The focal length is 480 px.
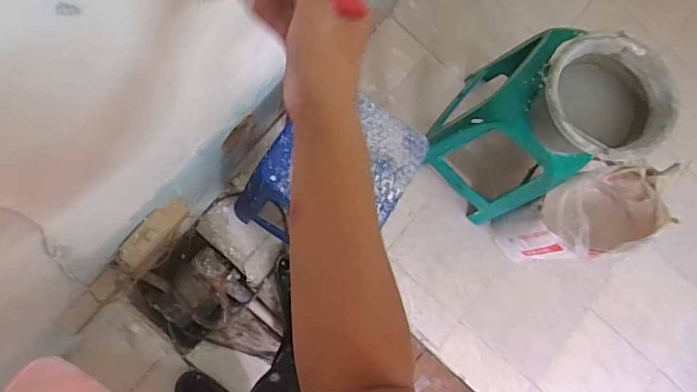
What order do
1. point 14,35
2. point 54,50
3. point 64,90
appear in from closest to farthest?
point 14,35 → point 54,50 → point 64,90

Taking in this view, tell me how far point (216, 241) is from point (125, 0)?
1.007 meters

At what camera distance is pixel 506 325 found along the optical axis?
147.9cm

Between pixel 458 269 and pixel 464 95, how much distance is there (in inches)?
19.92

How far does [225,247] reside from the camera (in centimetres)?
135.0

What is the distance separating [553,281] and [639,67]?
70.5cm

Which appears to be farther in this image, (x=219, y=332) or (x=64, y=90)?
(x=219, y=332)

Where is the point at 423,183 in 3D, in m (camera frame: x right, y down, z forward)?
(0.210, -0.034, 1.408)

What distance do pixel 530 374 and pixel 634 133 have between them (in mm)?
818

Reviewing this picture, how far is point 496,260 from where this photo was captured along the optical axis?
1.486m

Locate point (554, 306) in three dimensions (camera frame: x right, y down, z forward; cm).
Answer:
(61.2, 33.2, 149.5)

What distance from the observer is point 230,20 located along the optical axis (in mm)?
610

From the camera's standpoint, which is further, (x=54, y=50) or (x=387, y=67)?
(x=387, y=67)

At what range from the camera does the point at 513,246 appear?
139.7 centimetres

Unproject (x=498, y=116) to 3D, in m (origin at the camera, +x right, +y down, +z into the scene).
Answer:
(0.324, -0.172, 1.100)

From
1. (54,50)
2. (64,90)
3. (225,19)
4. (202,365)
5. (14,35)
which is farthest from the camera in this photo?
(202,365)

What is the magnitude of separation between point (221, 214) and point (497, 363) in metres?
0.929

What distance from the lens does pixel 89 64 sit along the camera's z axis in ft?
1.385

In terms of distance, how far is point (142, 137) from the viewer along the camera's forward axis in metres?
0.649

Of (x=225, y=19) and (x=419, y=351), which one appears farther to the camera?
(x=419, y=351)

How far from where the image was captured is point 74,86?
42.6 centimetres

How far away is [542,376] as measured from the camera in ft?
4.866

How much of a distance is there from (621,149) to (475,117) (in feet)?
1.032
